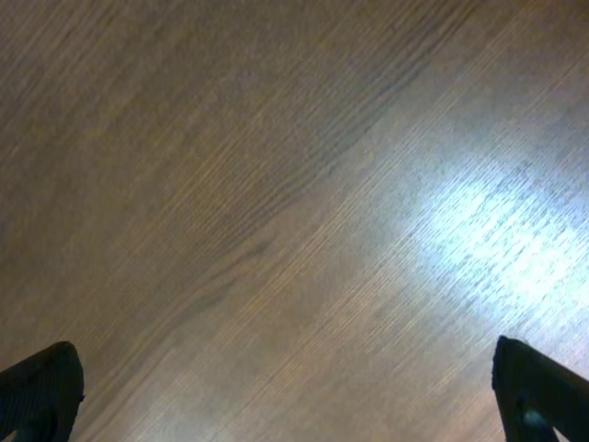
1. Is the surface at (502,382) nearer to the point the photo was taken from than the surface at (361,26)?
Yes
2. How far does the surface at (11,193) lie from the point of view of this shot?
10.0 in
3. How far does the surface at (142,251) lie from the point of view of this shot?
10.8 in
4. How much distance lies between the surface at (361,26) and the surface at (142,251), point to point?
8.4 in
